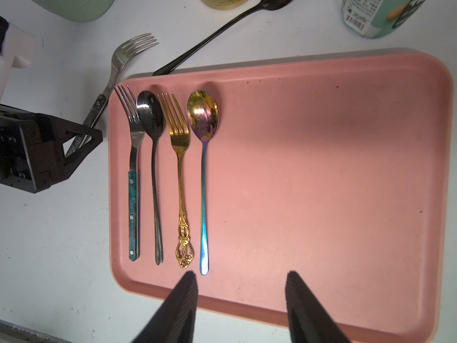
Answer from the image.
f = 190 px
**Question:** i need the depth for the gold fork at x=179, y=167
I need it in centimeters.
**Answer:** Close to 25.0 cm.

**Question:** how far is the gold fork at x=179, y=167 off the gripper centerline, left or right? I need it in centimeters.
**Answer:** Maybe 8.0 cm left.

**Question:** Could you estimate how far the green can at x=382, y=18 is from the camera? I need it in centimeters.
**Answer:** I'd estimate 16.6 cm.

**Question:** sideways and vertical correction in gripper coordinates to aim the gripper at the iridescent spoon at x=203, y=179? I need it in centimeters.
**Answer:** The in-plane displacement from the gripper axis to the iridescent spoon at x=203, y=179 amounts to 4.8 cm left and 2.9 cm down.

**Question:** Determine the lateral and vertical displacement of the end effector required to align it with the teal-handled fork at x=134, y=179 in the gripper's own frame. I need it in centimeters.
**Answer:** The in-plane displacement from the gripper axis to the teal-handled fork at x=134, y=179 amounts to 14.5 cm left and 3.8 cm down.

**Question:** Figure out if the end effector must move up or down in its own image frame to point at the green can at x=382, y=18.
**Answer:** It has to go up to point at the green can at x=382, y=18.

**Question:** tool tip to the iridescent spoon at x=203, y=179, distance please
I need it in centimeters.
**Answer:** I'd put it at 16.0 cm.

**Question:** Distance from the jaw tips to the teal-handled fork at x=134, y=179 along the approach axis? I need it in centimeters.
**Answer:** I'd say 16.5 cm.

